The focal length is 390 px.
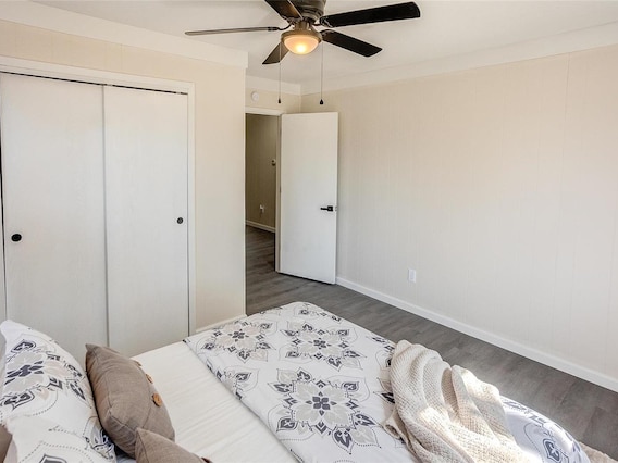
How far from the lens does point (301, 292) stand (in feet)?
14.5

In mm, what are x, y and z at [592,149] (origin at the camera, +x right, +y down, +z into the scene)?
(1928, -560, 2716)

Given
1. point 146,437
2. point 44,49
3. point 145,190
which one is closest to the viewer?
point 146,437

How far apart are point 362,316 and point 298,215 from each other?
5.27 feet

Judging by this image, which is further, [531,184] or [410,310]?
[410,310]

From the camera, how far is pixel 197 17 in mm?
2475

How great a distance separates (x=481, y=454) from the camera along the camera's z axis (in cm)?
123

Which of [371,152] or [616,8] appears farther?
[371,152]

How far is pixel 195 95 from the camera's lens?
9.91 ft

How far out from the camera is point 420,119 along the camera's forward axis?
369 cm

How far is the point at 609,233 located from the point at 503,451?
7.03 ft

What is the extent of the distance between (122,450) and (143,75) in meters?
2.45

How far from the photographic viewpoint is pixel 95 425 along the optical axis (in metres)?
1.16

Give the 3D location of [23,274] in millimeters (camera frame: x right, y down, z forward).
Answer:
(-1835, 276, 2415)

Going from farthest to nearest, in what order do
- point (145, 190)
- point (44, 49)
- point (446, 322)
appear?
1. point (446, 322)
2. point (145, 190)
3. point (44, 49)

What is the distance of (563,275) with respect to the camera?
2.92 m

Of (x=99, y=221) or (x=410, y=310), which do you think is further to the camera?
(x=410, y=310)

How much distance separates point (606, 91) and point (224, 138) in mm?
2747

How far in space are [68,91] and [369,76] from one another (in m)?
2.80

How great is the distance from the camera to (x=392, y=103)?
3915mm

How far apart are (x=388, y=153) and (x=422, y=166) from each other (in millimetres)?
426

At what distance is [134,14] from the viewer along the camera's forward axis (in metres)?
2.44

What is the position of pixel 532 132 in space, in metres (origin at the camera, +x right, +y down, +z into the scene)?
(1.68, -0.75, 2.98)
